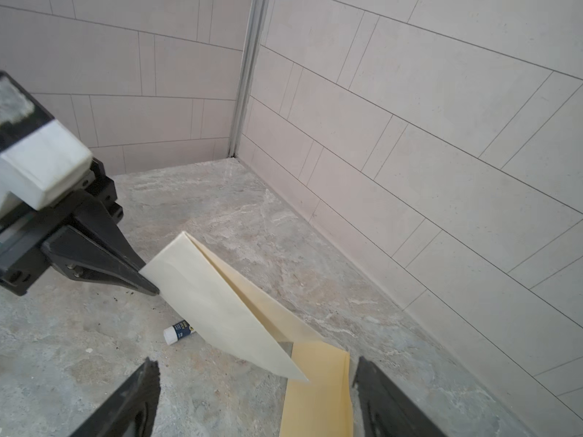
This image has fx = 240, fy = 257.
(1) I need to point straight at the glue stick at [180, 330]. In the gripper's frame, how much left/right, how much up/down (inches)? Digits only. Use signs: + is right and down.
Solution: [-4.8, 8.8]
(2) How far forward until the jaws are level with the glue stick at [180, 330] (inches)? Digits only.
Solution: 9.3
